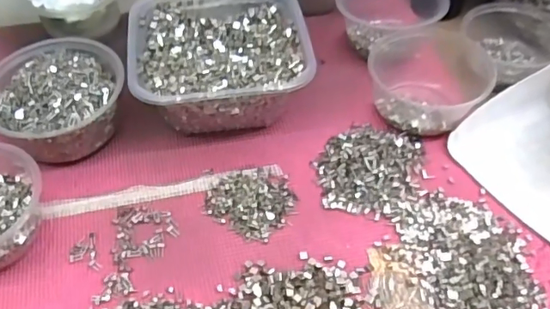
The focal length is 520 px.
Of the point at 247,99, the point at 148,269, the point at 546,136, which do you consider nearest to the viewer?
the point at 148,269

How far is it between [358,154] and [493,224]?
5.07 inches

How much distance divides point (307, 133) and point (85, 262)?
0.806ft

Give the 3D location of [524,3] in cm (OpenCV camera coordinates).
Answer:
(27.4, -16.6, 60.5)

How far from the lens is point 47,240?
1.461ft

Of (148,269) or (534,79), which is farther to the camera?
(534,79)

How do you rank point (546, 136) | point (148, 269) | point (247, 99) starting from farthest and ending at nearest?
1. point (546, 136)
2. point (247, 99)
3. point (148, 269)

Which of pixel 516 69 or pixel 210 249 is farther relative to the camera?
pixel 516 69

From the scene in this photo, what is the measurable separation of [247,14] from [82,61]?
0.604 feet

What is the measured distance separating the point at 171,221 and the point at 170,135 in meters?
0.101

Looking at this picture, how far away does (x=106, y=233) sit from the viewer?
0.450 meters

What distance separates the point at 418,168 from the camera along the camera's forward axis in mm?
499

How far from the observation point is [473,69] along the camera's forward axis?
22.65 inches

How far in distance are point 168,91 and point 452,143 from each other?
0.272 meters

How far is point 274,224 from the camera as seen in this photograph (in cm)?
45.8

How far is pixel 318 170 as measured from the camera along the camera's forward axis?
0.497 metres

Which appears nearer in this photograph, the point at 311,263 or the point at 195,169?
the point at 311,263

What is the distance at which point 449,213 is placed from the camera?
1.527 ft

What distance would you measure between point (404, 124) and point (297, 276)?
193 millimetres

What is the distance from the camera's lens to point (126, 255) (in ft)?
1.429

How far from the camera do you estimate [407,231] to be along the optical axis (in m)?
0.456

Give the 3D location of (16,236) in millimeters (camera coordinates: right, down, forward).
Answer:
(-212, 67, 410)

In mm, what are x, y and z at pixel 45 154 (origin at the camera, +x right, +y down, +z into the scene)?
(-221, 0, 484)
